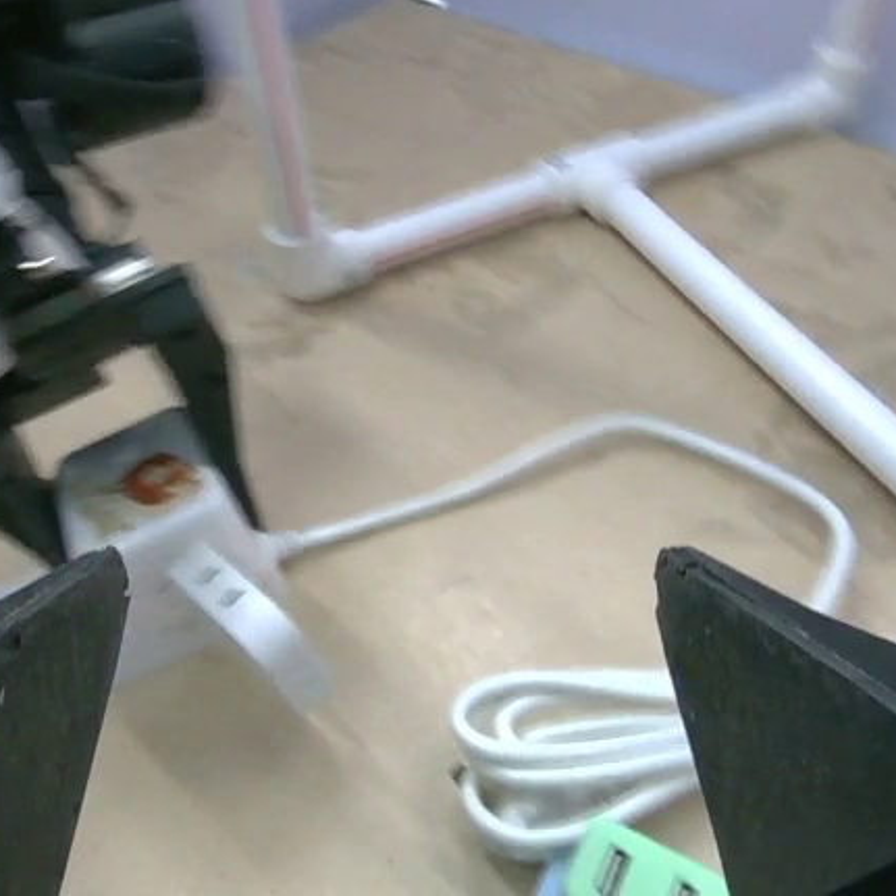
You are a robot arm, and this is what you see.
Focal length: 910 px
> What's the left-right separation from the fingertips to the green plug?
My estimate is 2.3 in right.
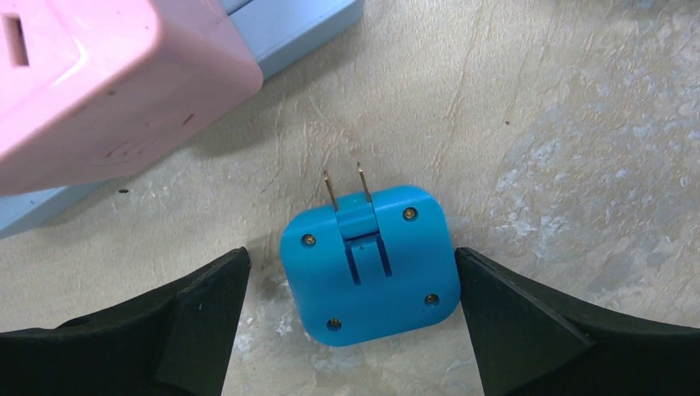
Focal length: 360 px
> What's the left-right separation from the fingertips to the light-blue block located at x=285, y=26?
My estimate is 0.8 in left.
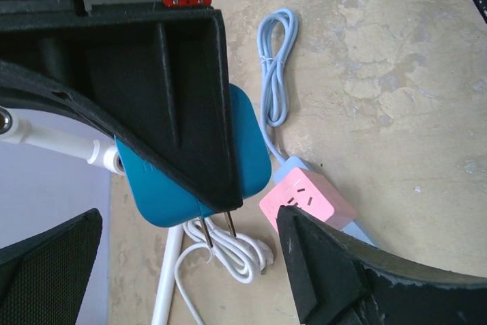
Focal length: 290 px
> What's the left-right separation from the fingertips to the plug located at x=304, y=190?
My estimate is 3.8 in right.
